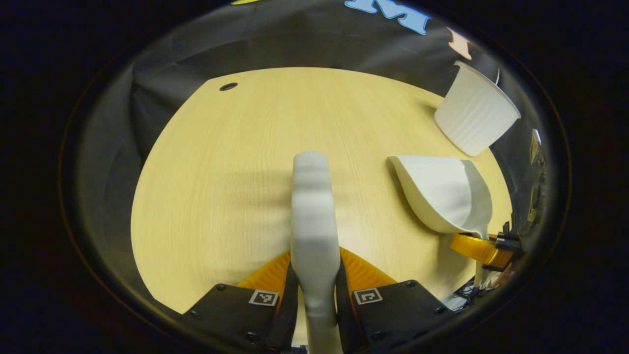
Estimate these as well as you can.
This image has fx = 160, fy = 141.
**depth check: the desktop at column 215, row 187 vs the broom at column 312, row 211, which is farther
(A) the broom
(B) the desktop**
(B) the desktop

**How much farther into the scene does the surface at column 357, row 66 lie than the surface at column 379, row 191?
(A) 242mm
(B) 978mm
(C) 486mm**
(A) 242mm

**Work out how far the broom at column 312, row 211 is from the desktop at column 215, row 187.
(A) 93mm
(B) 163mm
(C) 53mm**
(B) 163mm

**I wonder if the surface at column 361, row 98 is further away from the camera than the surface at column 332, row 167.
(A) Yes
(B) No**
(A) Yes

**The surface at column 332, row 167 to the surface at column 354, row 203, how far?
(A) 44mm
(B) 68mm**
(B) 68mm

**What is the distance between the camera and the surface at column 437, row 253?
(A) 170mm
(B) 78mm**
(A) 170mm

**If you measured from the camera, would the surface at column 313, row 99 or the surface at column 354, row 203 be closer?
(A) the surface at column 354, row 203
(B) the surface at column 313, row 99**
(A) the surface at column 354, row 203

**Find the distance between the surface at column 379, row 191 and the surface at column 313, row 99.
(A) 261mm
(B) 402mm**
(A) 261mm

